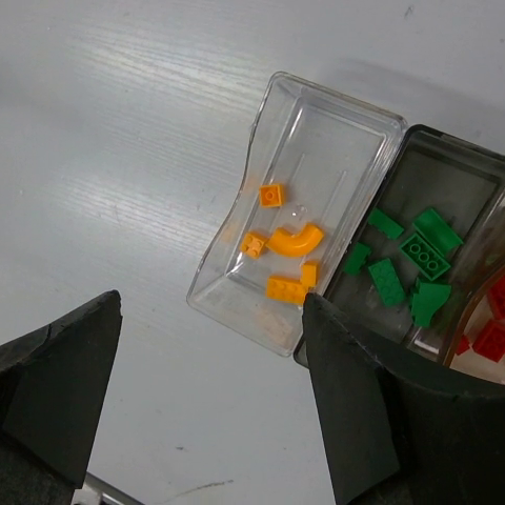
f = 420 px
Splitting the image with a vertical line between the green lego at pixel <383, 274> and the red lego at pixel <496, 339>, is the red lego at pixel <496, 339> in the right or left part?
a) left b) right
b) right

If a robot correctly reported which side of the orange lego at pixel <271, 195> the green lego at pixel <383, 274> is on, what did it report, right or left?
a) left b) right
b) right

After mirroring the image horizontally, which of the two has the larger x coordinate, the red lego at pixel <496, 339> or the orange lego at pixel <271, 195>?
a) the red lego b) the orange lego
b) the orange lego

